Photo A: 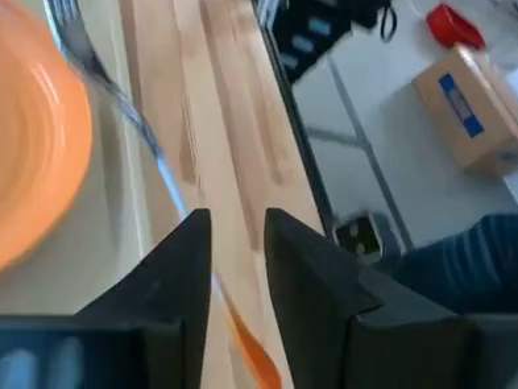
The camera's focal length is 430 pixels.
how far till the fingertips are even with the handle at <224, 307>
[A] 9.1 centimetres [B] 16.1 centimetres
B

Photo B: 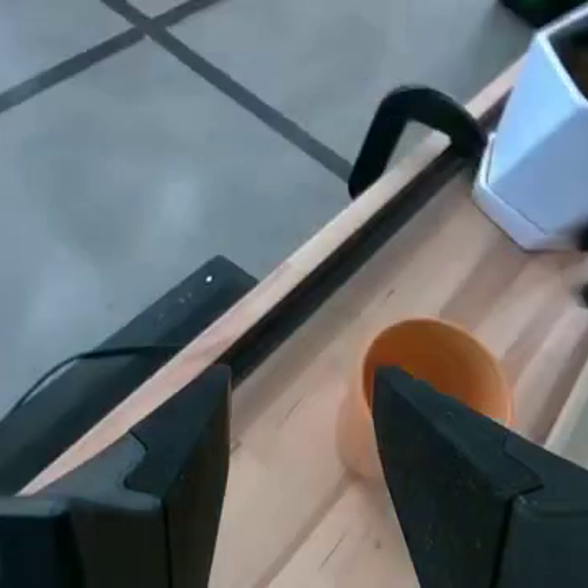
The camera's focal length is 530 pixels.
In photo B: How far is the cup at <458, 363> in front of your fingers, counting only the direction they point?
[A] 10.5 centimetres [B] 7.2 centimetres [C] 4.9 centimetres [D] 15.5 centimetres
D

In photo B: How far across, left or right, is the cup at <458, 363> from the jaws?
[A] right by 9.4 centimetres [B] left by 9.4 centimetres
A

